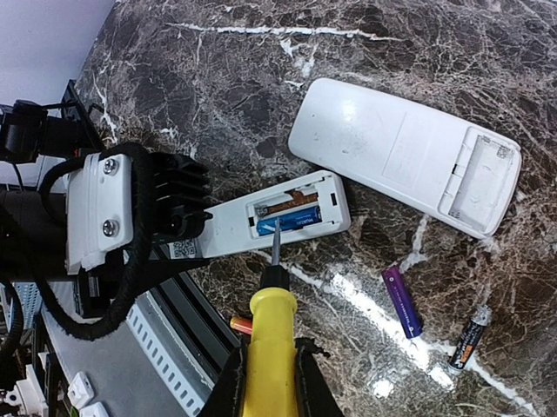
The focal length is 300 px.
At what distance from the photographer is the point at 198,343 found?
0.790 feet

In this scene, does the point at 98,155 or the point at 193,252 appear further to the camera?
the point at 193,252

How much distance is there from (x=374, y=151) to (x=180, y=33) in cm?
26.1

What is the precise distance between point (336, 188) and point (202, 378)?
0.658 ft

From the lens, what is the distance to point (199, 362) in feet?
0.787

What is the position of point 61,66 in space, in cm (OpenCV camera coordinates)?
(-42.5, -29.1, 45.6)

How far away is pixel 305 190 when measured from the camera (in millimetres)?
172

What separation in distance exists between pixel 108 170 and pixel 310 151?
0.112 m

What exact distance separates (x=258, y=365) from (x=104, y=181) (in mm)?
91

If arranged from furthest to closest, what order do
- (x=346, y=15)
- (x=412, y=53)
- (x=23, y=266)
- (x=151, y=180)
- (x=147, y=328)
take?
1. (x=147, y=328)
2. (x=346, y=15)
3. (x=412, y=53)
4. (x=23, y=266)
5. (x=151, y=180)

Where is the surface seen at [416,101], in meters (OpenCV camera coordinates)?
(0.087, -0.064, 0.155)

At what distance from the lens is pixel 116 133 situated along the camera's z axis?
340mm

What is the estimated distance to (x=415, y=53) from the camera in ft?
0.504

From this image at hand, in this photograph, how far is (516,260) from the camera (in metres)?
0.121

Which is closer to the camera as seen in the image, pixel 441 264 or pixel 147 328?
pixel 441 264

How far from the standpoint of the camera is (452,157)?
0.129 metres

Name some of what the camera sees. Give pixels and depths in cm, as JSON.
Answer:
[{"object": "purple battery", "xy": [401, 301], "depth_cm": 14.7}, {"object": "yellow-handled screwdriver", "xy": [271, 316], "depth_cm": 10.2}]

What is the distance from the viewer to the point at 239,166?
224mm
